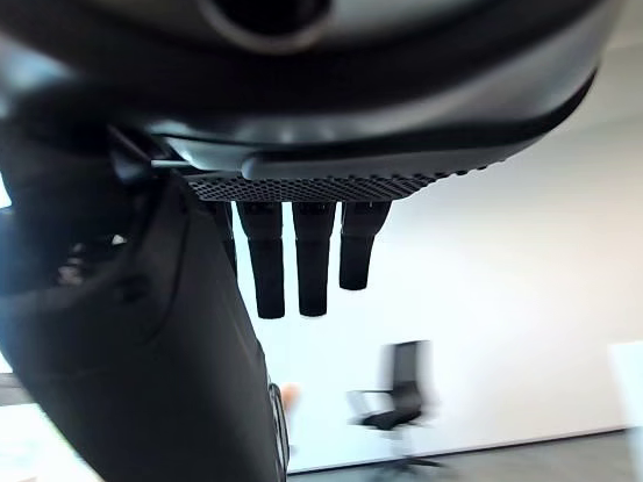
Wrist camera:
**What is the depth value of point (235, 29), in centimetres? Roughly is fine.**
4 centimetres

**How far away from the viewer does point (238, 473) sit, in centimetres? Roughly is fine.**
7 centimetres

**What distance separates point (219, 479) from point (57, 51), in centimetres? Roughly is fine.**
8 centimetres

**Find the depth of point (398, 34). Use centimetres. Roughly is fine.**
5 centimetres

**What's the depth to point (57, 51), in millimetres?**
41 millimetres

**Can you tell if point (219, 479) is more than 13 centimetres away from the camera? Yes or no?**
no

